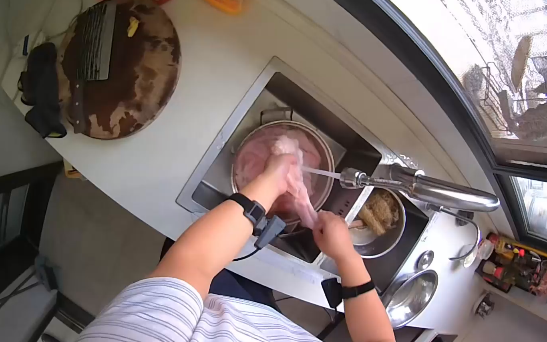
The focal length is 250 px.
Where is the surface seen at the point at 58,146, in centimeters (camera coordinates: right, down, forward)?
(-54.3, -4.2, 44.5)

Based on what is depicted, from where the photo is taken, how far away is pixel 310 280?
0.641 m

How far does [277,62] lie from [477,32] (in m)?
0.634

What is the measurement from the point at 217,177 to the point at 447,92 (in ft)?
2.150

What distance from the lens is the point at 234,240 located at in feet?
1.327

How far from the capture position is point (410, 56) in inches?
15.40

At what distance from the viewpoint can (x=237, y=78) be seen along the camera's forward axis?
0.510m

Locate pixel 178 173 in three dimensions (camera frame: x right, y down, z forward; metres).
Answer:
(-0.210, 0.010, 0.521)

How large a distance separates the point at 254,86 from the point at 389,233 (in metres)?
0.649

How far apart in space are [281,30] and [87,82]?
17.87 inches

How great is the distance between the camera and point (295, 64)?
0.521 meters

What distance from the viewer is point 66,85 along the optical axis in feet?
1.265

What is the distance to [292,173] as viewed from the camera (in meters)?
0.535

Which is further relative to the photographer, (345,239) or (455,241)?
(455,241)

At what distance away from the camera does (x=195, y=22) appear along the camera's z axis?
454 millimetres

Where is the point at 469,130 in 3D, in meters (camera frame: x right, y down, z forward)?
(0.469, -0.080, 0.448)

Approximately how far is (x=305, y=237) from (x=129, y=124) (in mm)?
591

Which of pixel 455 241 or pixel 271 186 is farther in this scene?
pixel 455 241

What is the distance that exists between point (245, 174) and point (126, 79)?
0.435 metres

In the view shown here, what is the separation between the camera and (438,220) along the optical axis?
2.379 feet
